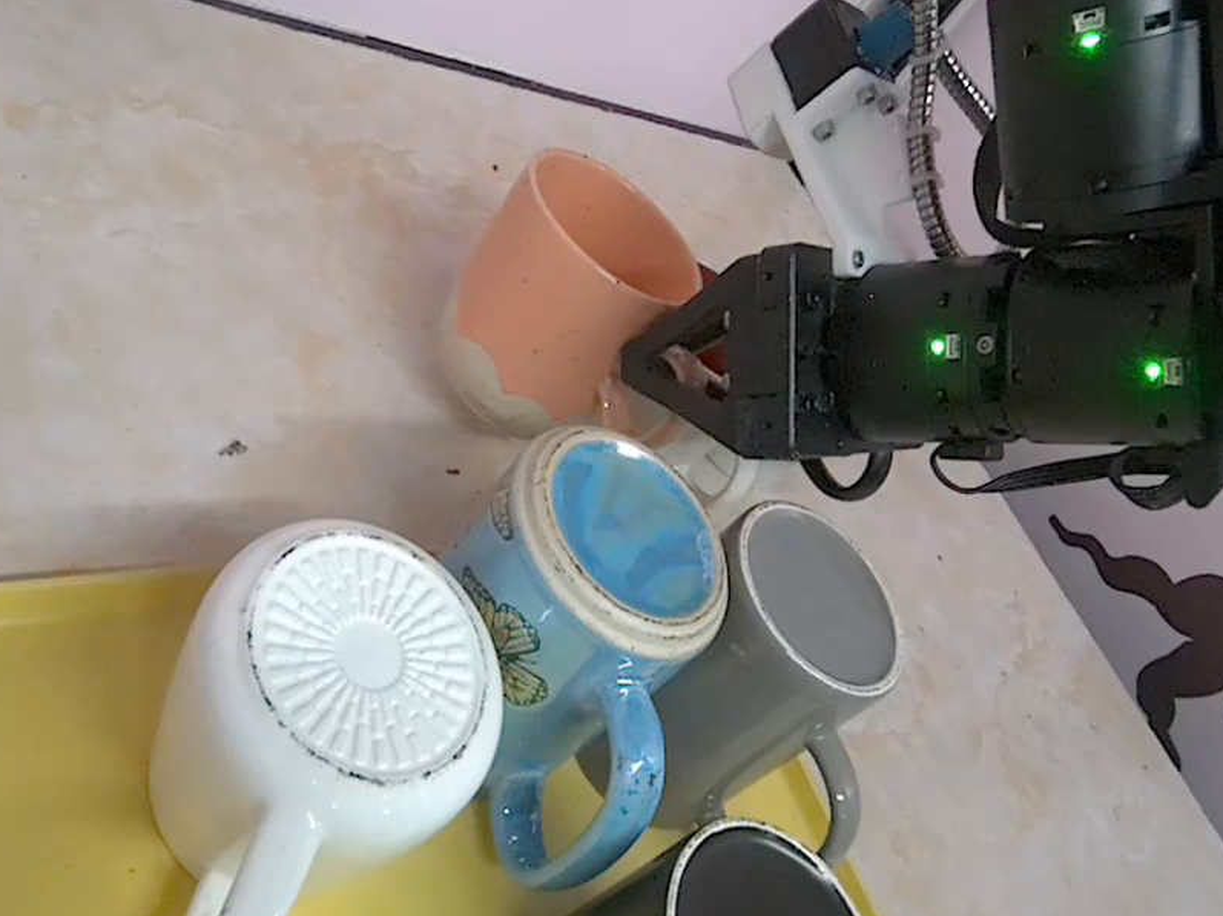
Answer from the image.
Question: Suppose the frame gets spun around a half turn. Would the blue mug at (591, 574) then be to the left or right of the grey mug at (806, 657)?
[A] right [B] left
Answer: [A]

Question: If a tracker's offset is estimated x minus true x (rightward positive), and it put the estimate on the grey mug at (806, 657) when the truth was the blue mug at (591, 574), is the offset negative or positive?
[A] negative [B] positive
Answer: [B]

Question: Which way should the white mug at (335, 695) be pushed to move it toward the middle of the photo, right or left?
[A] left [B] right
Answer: [B]

